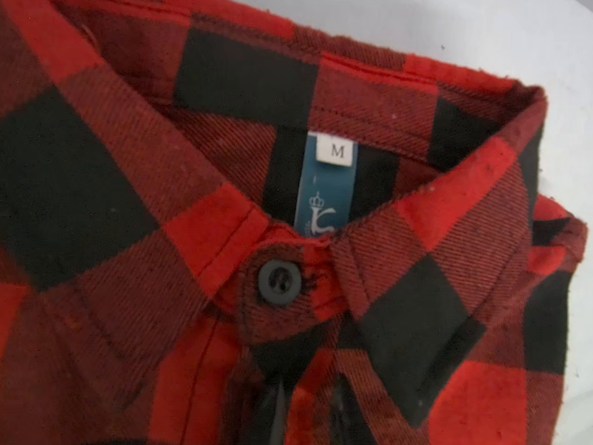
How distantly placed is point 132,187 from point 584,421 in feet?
0.813

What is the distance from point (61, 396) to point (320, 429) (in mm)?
69

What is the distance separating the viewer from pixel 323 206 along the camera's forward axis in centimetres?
8.9

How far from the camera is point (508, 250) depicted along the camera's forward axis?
0.095m

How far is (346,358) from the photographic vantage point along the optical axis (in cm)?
9.3

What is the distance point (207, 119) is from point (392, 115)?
5.3 centimetres

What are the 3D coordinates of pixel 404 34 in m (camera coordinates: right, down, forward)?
(0.051, -0.082, 0.141)

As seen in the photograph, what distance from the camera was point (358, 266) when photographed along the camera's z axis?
0.081 meters

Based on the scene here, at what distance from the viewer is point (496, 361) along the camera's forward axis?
0.108 m

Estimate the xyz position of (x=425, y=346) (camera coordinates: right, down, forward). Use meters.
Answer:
(0.037, 0.033, 0.088)

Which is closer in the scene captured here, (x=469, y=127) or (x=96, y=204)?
(x=96, y=204)

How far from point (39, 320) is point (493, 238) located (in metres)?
0.126

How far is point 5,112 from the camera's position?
0.073m

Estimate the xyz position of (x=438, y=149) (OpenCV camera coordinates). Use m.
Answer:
(0.044, -0.021, 0.093)

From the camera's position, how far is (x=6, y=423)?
0.082m

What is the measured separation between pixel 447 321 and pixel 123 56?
0.376ft

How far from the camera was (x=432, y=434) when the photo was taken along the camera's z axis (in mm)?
101

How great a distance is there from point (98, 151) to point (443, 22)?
15.6 centimetres

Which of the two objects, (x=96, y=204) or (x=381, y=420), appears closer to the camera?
(x=96, y=204)

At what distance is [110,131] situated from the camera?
0.247ft
